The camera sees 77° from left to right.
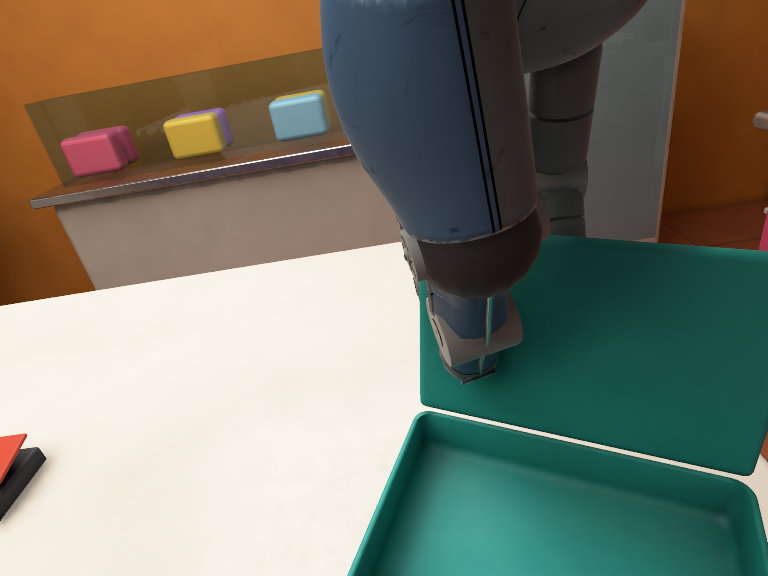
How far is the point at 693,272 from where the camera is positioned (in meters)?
0.184

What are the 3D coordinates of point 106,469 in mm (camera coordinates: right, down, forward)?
(-333, 218, 582)

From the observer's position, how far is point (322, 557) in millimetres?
439

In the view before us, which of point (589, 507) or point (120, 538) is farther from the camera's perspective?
point (120, 538)

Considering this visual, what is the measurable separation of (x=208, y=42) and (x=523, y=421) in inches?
114.33

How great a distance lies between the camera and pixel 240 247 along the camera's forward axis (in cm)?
251.0

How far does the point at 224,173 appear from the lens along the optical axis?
227.4 cm

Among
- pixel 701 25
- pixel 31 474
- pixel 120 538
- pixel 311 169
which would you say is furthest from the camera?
pixel 701 25

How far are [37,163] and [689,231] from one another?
152.57 inches

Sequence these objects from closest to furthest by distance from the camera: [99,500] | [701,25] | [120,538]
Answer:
1. [120,538]
2. [99,500]
3. [701,25]

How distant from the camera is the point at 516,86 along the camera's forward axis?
114mm

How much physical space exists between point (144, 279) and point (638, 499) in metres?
2.745

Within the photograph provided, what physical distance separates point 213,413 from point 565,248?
0.563 metres

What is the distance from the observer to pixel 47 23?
99.65 inches

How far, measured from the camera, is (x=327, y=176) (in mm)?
2342

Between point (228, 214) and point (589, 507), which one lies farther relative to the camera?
point (228, 214)

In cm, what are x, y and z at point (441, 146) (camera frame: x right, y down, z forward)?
(1.3, -3.3, 11.3)

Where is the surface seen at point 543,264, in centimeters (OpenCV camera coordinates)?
(6.8, -1.0, 20.5)

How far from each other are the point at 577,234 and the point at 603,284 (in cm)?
4.4

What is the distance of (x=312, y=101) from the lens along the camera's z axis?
226.3cm

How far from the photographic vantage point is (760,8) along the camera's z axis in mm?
2566

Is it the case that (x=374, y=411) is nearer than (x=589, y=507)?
No

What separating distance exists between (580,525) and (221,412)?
1.702ft
